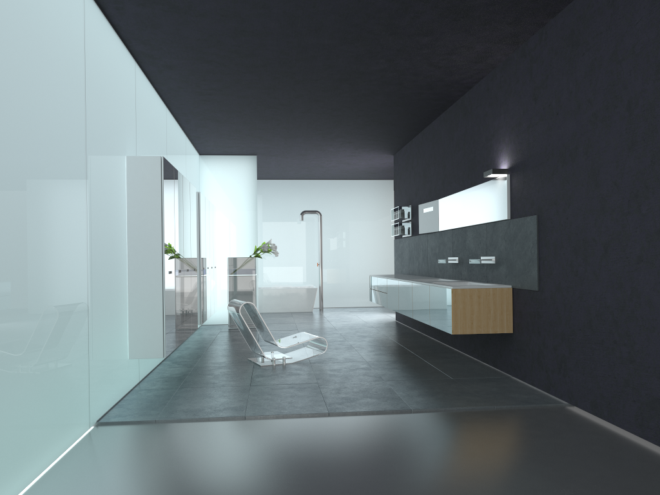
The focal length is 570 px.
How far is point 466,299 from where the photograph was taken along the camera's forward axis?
664 cm

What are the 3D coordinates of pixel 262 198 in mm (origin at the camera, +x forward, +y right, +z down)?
(16617, -1977, -1777)

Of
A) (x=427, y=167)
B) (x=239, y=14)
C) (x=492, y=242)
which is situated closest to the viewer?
(x=239, y=14)

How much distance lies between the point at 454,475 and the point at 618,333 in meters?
1.97

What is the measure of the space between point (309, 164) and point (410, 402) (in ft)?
30.7

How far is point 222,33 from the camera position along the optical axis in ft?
19.5

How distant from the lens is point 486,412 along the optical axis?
5.28 metres

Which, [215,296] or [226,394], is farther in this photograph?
[215,296]

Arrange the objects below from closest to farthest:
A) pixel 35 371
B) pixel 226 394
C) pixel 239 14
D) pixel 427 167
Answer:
pixel 35 371 < pixel 239 14 < pixel 226 394 < pixel 427 167

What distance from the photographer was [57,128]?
4221 millimetres

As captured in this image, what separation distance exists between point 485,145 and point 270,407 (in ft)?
14.4

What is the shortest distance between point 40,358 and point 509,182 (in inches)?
206

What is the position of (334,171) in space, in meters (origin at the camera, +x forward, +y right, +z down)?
(15.39, 0.13, -2.37)

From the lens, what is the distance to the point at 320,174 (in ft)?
52.3

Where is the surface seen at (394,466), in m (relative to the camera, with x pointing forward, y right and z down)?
(3.95, 0.44, 1.43)

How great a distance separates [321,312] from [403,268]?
3768mm

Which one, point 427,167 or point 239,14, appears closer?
point 239,14

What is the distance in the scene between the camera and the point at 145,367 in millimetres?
7045

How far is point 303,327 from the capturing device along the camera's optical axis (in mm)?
11965

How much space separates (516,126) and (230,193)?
24.8 feet

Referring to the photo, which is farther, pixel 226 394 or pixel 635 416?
pixel 226 394

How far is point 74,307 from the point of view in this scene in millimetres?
4544

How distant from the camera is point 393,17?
5625 mm
